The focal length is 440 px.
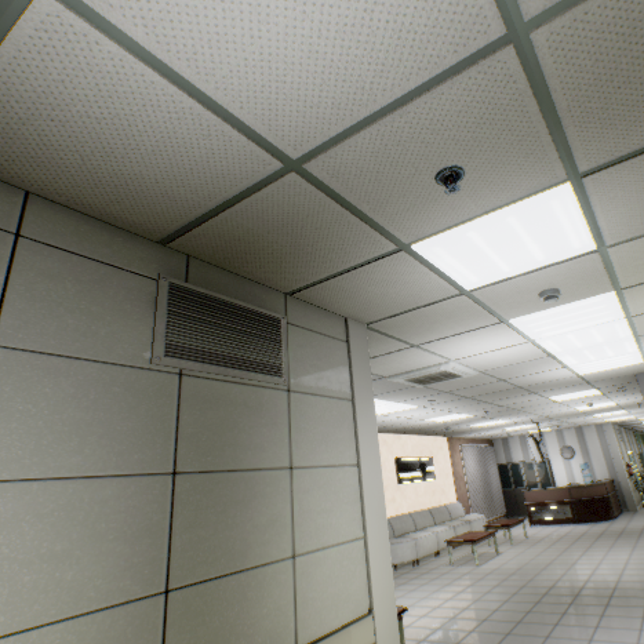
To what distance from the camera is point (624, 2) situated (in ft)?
4.13

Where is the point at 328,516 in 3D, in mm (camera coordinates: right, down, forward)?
(62, 1279, 3009)

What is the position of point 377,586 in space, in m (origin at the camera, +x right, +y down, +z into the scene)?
(0.40, 1.83, 3.15)

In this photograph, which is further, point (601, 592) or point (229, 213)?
point (601, 592)

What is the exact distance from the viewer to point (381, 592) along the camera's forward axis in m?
3.17

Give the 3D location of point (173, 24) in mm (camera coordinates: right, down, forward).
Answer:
(-441, -898, 1330)

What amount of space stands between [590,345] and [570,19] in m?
4.90

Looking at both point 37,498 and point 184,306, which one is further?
point 184,306

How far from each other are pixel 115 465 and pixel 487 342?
12.9 feet

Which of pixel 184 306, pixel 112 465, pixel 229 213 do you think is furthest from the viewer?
pixel 184 306

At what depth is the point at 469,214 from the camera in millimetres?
2361

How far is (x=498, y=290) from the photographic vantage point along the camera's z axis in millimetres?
3410

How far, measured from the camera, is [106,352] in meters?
2.16

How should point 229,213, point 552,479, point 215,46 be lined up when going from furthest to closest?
point 552,479 > point 229,213 > point 215,46

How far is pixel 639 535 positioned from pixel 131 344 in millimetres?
14009

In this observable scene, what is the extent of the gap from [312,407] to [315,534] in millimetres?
792

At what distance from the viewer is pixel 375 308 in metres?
3.61

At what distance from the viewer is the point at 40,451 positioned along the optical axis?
1.86 metres

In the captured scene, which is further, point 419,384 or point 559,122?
point 419,384

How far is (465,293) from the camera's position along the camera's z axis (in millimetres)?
3457

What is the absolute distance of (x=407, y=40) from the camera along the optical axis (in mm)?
1380

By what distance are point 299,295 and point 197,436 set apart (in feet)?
4.17

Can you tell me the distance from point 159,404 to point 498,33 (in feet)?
7.02
